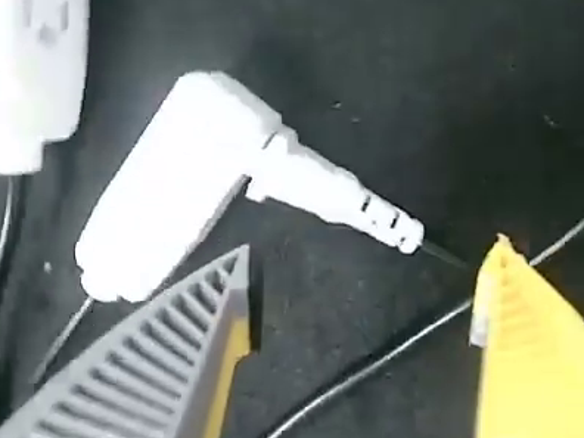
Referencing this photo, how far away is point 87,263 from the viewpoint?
0.144 m

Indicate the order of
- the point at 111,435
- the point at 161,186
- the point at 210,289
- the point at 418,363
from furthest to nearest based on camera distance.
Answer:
the point at 418,363 → the point at 161,186 → the point at 210,289 → the point at 111,435

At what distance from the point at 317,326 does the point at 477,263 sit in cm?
4.0

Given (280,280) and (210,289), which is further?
(280,280)

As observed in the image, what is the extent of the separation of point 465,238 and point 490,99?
31mm

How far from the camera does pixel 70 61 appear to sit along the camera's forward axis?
6.06 inches

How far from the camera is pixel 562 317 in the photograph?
10.6cm

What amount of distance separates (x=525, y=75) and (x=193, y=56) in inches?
2.99

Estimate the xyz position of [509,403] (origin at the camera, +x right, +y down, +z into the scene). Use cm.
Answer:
(2.8, 2.4, 9.0)

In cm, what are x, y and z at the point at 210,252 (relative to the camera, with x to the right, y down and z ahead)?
(-2.0, 0.8, 16.5)

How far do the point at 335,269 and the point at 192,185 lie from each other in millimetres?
43

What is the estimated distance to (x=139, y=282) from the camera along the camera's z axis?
0.473 ft

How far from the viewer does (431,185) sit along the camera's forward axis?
0.498 ft

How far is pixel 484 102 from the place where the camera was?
0.147 meters

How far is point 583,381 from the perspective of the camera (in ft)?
0.302

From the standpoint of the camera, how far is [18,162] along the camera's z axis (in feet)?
0.503

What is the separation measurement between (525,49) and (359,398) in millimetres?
88

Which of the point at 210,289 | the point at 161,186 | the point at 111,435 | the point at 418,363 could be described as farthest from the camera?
the point at 418,363

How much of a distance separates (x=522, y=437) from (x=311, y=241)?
0.266ft

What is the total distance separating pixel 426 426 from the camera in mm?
160

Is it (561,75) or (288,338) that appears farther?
(288,338)

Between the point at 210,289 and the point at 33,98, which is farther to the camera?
the point at 33,98

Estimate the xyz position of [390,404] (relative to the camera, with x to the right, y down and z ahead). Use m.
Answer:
(0.023, 0.043, 0.161)
